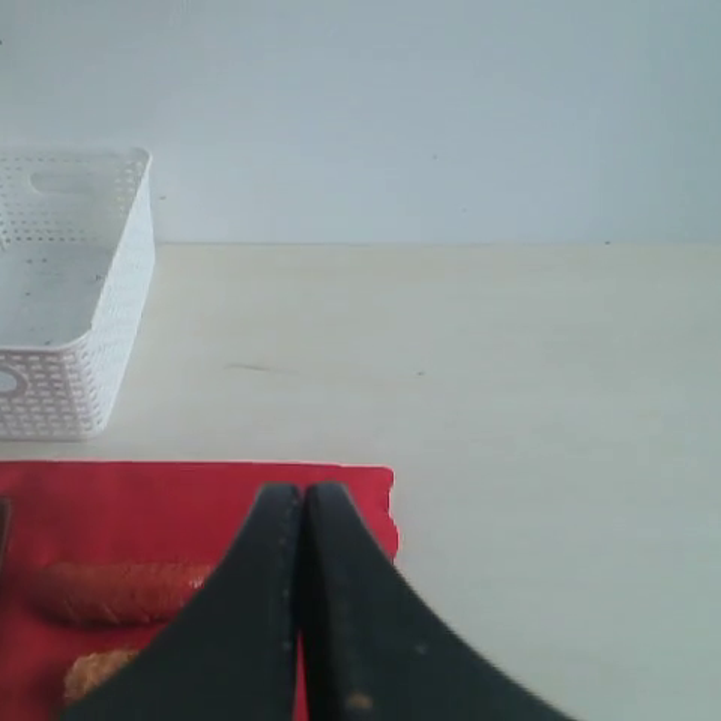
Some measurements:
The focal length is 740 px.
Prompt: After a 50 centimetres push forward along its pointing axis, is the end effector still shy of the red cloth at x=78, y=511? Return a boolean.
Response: False

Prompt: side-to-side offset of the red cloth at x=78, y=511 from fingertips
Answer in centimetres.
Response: I'd say 12.0 centimetres left.

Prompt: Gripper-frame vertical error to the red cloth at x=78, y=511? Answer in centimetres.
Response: The gripper should go 16.5 centimetres down.

